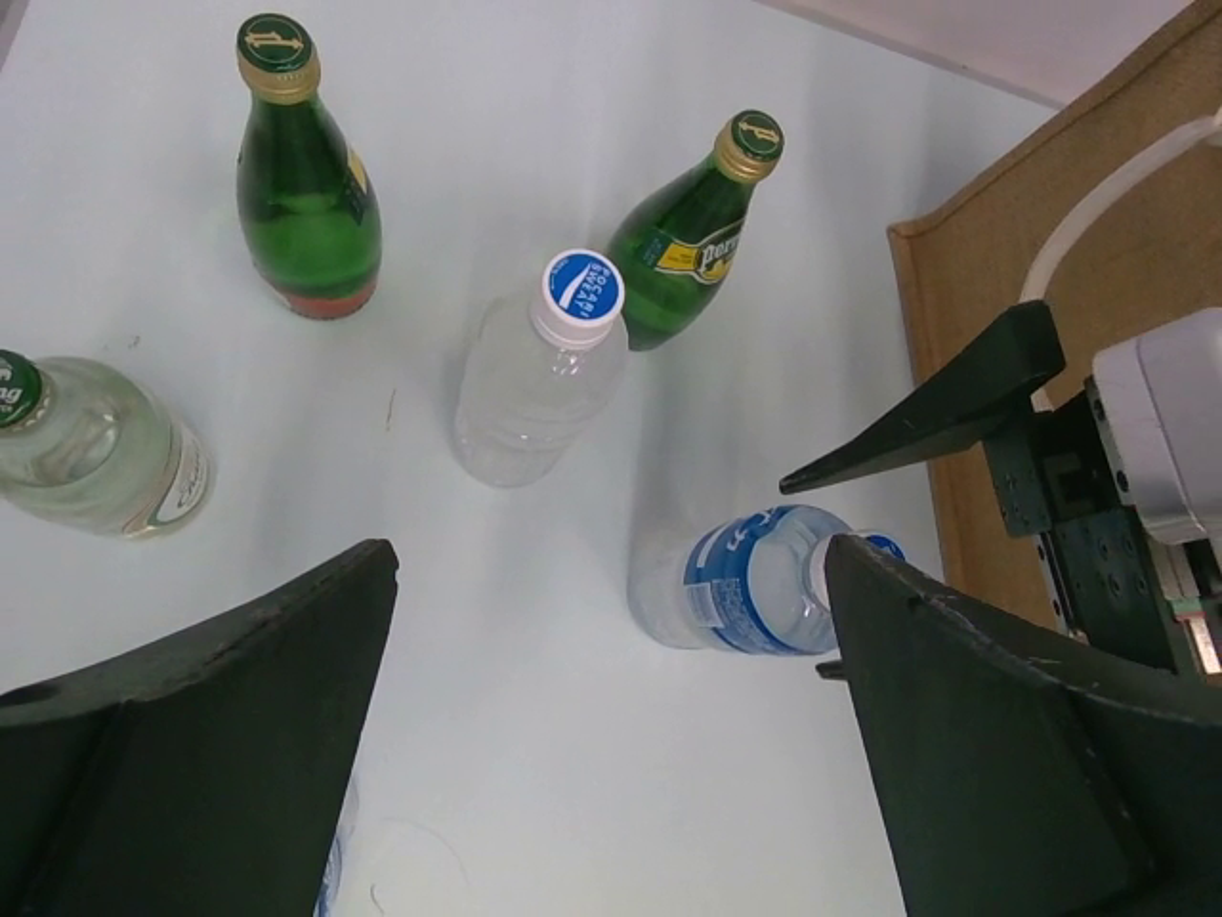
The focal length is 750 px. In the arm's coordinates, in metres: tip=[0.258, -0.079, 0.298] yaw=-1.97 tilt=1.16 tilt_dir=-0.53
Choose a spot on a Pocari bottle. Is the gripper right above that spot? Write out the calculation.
Pocari bottle: at (764, 583)
Where the gripper would land: (473, 625)
Gap right in the image ≈ 0.097 m
Gap up in the image ≈ 0.009 m
Image right, in the arm's axes = (cos(yaw), sin(yaw)) = (cos(-1.97), sin(-1.97)) = (-0.389, -0.921)
Image up, in the arm's axes = (-sin(yaw), cos(yaw)) = (0.921, -0.389)
Move = gap right × image right + gap up × image up = 0.097 × (-0.389, -0.921) + 0.009 × (0.921, -0.389) = (-0.029, -0.093) m
New position = tip + move = (0.258, -0.079) + (-0.029, -0.093) = (0.229, -0.172) m
Distance to move = √((-0.029)² + (-0.093)²) = 0.097 m
Lined up (within 0.02 m)? 0.097 ≥ 0.02, so no
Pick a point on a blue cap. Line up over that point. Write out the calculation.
Blue cap: at (583, 289)
Where the gripper would land: (473, 625)
Gap right in the image ≈ 0.013 m
Gap up in the image ≈ 0.102 m
Image right, in the arm's axes = (cos(yaw), sin(yaw)) = (cos(-1.97), sin(-1.97)) = (-0.389, -0.921)
Image up, in the arm's axes = (-sin(yaw), cos(yaw)) = (0.921, -0.389)
Move = gap right × image right + gap up × image up = 0.013 × (-0.389, -0.921) + 0.102 × (0.921, -0.389) = (0.089, -0.052) m
New position = tip + move = (0.258, -0.079) + (0.089, -0.052) = (0.347, -0.131) m
Distance to move = √(0.089² + (-0.052)²) = 0.103 m
Already lined up (within 0.02 m)? 0.103 ≥ 0.02, so no
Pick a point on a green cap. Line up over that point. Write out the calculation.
Green cap: at (16, 388)
Where the gripper would land: (473, 625)
Gap right in the image ≈ -0.163 m
Gap up in the image ≈ 0.065 m
Image right, in the arm's axes = (cos(yaw), sin(yaw)) = (cos(-1.97), sin(-1.97)) = (-0.389, -0.921)
Image up, in the arm's axes = (-sin(yaw), cos(yaw)) = (0.921, -0.389)
Move = gap right × image right + gap up × image up = -0.163 × (-0.389, -0.921) + 0.065 × (0.921, -0.389) = (0.123, 0.125) m
New position = tip + move = (0.258, -0.079) + (0.123, 0.125) = (0.381, 0.046) m
Distance to move = √(0.123² + 0.125²) = 0.175 m
Already lined up (within 0.02 m)? 0.175 ≥ 0.02, so no
